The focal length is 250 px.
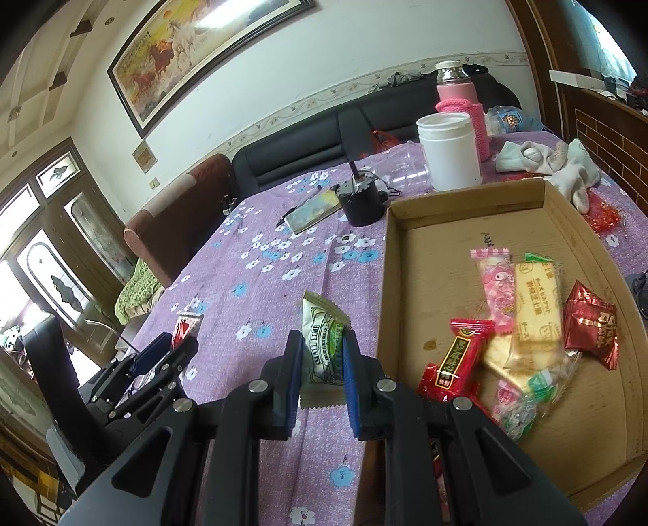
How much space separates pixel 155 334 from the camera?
379 mm

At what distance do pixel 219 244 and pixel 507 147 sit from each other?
0.61 meters

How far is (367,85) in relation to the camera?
118.7 cm

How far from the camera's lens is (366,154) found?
120.0 cm

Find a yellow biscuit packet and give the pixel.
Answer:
(537, 308)

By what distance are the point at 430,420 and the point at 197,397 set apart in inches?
10.71

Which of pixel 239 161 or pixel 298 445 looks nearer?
pixel 298 445

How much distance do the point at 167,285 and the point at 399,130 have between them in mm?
1603

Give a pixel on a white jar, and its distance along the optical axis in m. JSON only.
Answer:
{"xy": [448, 152], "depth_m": 0.270}

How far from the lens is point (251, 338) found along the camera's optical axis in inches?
10.85

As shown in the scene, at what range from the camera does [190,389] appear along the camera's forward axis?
0.827 ft

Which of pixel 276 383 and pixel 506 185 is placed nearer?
pixel 276 383

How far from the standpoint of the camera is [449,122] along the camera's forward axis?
269mm

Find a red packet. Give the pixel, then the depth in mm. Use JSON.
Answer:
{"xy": [462, 356], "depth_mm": 129}

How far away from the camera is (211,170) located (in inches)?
61.13

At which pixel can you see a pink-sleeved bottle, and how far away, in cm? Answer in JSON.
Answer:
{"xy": [462, 105], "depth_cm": 28.1}

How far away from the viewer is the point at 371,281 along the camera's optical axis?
256 mm

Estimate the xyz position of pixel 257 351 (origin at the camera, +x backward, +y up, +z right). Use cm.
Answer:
(-25.6, -8.7, -7.0)

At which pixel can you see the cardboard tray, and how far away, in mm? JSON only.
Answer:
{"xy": [442, 202], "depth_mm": 248}

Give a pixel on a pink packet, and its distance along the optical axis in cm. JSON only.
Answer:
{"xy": [496, 291], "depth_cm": 15.2}

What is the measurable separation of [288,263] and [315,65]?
1505 mm

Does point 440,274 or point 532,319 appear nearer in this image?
point 532,319

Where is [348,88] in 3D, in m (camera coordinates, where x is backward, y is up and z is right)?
(-1.225, 1.140, 0.164)
